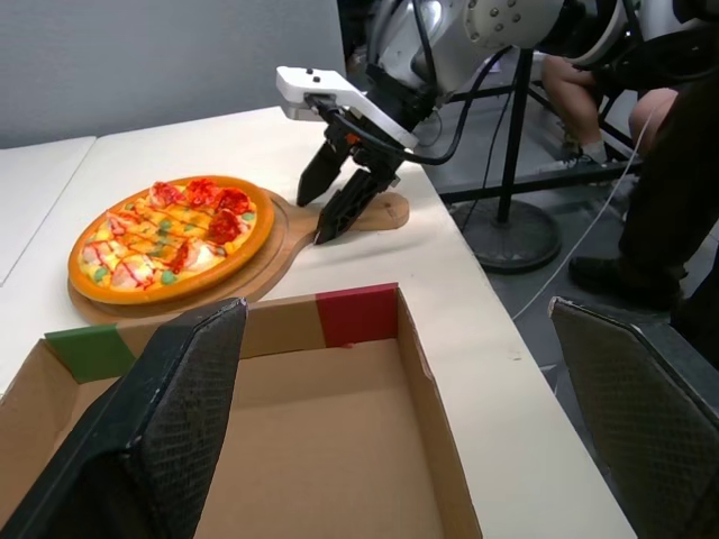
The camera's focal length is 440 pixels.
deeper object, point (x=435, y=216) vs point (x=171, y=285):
point (x=435, y=216)
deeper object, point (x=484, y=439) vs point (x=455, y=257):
point (x=455, y=257)
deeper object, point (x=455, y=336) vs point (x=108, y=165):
point (x=108, y=165)
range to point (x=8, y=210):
47.8 cm
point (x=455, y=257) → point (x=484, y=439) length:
15.1 cm
